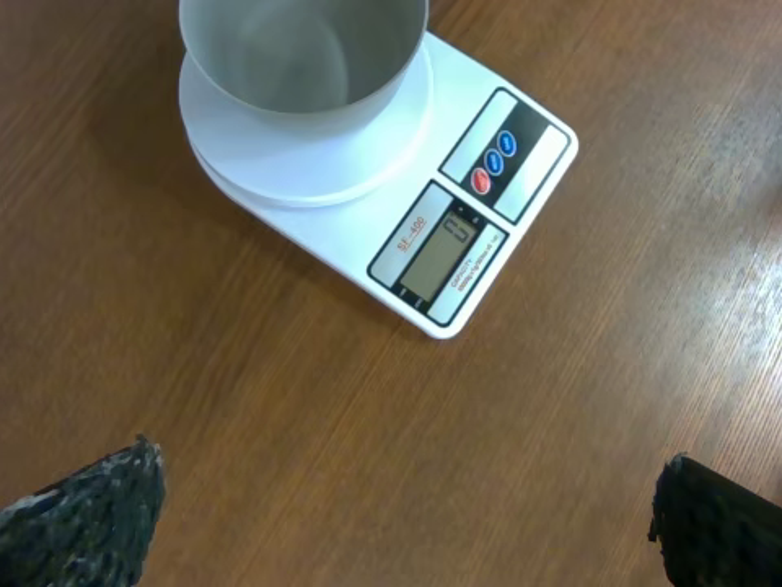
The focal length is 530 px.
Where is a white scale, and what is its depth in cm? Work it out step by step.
Pixel: (404, 194)
Edge pixels: (291, 240), (432, 34)
Size in the image = √((432 - 291)² + (240 - 34)²) = 250 px
Actual size ≈ 15.3 cm
Depth = focal length × actual size / size in the image = 530 × 15.3 / 250 = 32.4 cm
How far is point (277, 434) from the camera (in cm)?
29.6
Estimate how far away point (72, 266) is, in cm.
31.2
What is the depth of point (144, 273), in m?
0.31
